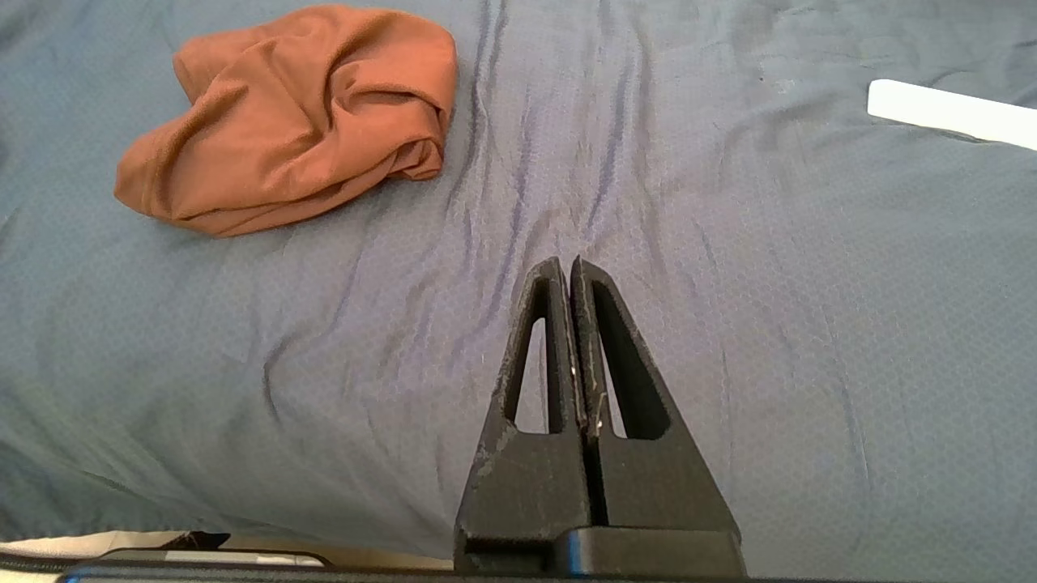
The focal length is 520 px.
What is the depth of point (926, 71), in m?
0.509
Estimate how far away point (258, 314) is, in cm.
36.1
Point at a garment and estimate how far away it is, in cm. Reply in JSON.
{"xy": [292, 113], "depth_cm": 43.2}
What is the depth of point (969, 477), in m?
0.311
